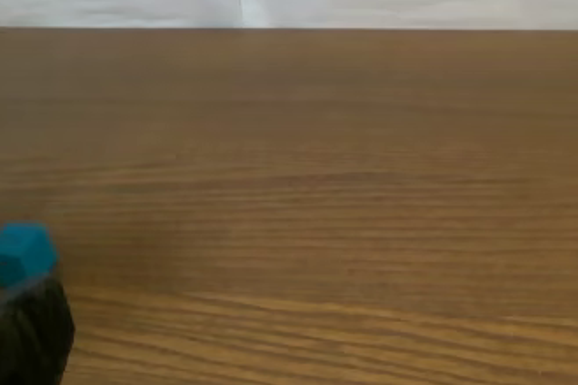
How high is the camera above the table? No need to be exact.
The camera is 253 millimeters above the table.
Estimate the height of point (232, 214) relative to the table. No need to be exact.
Measured up from the table, point (232, 214) is at 0 millimeters.
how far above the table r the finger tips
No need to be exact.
To bring its tips level with the table, the hand must descend 173 millimeters.
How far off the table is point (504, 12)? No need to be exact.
Relative to the table, the height of point (504, 12) is 20 millimeters.
